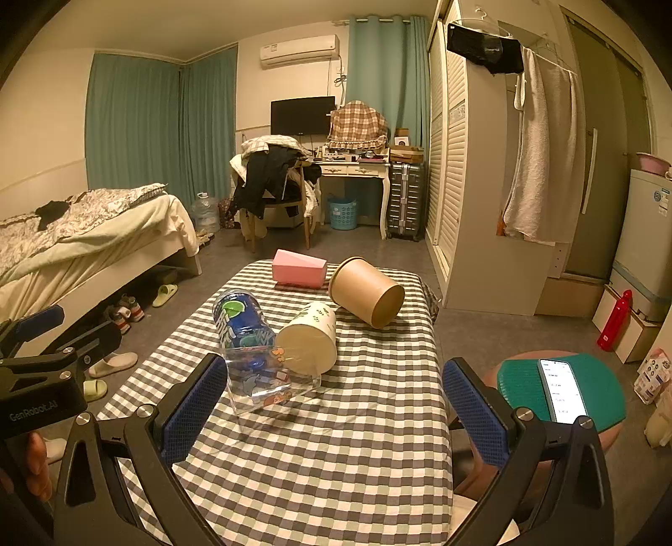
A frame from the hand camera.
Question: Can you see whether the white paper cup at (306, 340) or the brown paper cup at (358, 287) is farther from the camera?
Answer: the brown paper cup

